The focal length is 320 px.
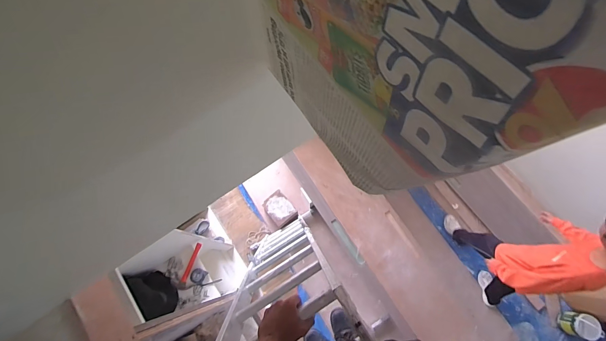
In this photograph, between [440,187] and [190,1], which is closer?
[190,1]

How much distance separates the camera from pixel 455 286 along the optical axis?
228.4 cm

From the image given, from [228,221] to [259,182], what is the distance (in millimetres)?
394

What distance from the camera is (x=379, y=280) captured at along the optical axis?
2.197m

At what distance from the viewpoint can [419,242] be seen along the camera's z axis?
2317 millimetres

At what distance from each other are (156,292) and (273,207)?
1.059m

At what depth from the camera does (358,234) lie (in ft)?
7.535

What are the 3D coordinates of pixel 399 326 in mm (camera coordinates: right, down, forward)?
(655, 1051, 2139)

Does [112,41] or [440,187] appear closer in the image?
[112,41]

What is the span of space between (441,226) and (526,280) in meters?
0.989

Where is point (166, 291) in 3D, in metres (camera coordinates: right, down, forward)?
(-0.635, 0.564, 1.472)

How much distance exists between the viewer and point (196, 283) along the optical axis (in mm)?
1617

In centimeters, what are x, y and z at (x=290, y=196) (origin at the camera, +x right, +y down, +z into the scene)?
(-9.9, 21.8, 261.1)

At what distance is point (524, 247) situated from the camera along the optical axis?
5.975ft

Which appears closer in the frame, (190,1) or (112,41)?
(112,41)

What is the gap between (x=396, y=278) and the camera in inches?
87.02

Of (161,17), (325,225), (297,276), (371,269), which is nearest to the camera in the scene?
(161,17)

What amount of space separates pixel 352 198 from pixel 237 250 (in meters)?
0.950

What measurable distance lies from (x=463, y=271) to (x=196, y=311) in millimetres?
2095

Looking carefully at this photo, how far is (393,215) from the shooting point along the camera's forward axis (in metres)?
2.331

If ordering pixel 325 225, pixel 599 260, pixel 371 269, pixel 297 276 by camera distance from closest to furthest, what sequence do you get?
pixel 297 276 → pixel 599 260 → pixel 371 269 → pixel 325 225

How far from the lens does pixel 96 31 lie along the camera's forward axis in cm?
30.6

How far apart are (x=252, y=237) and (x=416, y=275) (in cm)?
123.0
